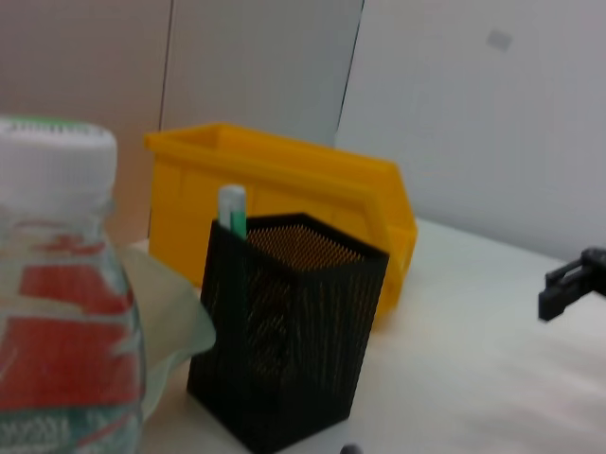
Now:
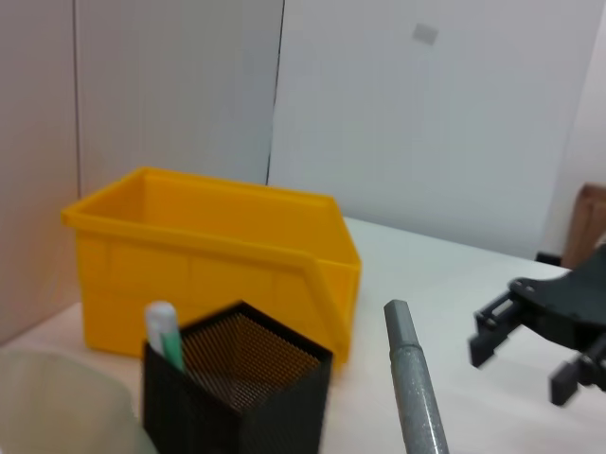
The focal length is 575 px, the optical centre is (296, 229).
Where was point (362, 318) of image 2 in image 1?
[412, 289]
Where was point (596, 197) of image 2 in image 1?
out of view
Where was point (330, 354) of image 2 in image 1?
[384, 253]
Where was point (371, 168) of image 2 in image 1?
[433, 168]
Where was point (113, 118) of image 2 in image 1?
[198, 73]
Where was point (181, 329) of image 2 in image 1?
[248, 217]
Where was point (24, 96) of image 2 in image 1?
[126, 30]
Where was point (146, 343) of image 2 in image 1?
[215, 220]
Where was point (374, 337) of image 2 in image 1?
[423, 305]
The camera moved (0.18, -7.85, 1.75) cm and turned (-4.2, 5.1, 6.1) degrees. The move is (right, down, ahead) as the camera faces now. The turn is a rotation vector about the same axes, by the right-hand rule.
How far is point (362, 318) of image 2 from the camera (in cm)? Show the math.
Same point in image 1: (412, 289)
Lens distortion: small
Corrected for the turn = (412, 289) rotated by (4.2, -5.1, -6.1) degrees = (363, 236)
Parallax in y = 236 - 318 = -82 px
Pixels from centre = 236 - 229 = 7 px
Depth = (focal length * move down - pixels from centre * move ahead) / parallax = (575 * (-7.85) - 7 * 1.75) / (-82) = (-4513.75 - 12.25) / (-82) = -4526 / (-82) = 55.2 cm
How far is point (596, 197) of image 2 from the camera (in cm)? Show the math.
Same point in image 1: out of view, so can't triangulate
Estimated depth ≈ 226.6 cm
